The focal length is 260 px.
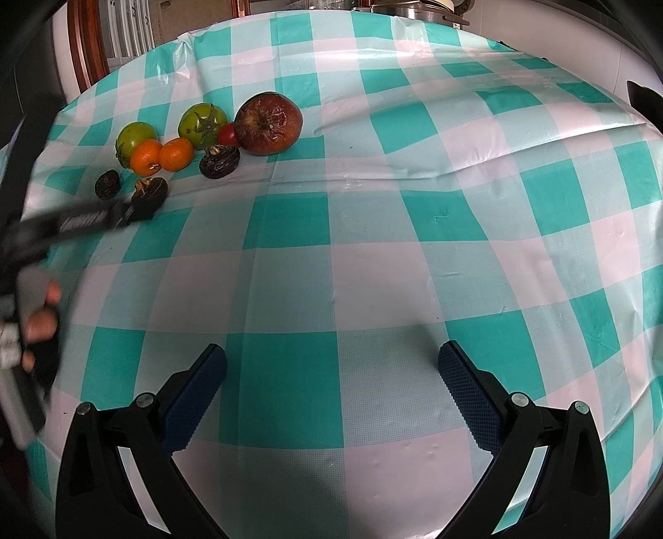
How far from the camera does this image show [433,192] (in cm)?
19.2

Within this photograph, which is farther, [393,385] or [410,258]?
[410,258]

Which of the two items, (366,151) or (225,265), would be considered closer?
(225,265)

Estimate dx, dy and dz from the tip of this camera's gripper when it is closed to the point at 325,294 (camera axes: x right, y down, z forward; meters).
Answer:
(-0.005, -0.026, 0.009)

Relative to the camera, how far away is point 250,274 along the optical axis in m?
0.146

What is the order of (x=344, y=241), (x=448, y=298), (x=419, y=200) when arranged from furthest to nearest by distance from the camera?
(x=419, y=200) > (x=344, y=241) > (x=448, y=298)

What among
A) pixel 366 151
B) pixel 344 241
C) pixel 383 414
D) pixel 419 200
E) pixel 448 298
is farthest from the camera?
pixel 366 151

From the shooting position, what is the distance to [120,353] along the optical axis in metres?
0.112

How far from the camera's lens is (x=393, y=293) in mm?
137

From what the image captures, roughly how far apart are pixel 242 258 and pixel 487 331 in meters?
0.153

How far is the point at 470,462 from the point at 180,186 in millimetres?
311

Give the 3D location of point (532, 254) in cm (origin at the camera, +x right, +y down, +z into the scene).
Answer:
(15.3, -1.5, 15.2)

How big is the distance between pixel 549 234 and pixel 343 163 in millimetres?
196

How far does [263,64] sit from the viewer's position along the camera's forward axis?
247mm

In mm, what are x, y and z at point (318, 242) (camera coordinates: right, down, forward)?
(-9, -20, 160)

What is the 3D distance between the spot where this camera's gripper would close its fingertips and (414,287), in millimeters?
54

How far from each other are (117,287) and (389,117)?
28.7 cm

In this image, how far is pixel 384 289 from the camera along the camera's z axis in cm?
13.9

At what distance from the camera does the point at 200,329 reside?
12.5 centimetres

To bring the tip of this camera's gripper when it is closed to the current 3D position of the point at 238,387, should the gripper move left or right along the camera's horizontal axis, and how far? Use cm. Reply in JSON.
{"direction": "left", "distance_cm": 4.6}

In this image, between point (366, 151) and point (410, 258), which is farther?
point (366, 151)

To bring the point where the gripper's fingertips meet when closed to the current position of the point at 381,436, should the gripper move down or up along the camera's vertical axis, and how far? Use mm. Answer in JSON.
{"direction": "down", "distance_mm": 35}

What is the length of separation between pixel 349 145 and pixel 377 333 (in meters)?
0.198

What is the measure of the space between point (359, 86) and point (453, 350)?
12.57 inches

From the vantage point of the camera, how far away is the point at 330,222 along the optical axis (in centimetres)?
17.1

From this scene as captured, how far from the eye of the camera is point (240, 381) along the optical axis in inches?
4.27

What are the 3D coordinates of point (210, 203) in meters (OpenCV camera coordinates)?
(-0.103, -0.060, 0.191)
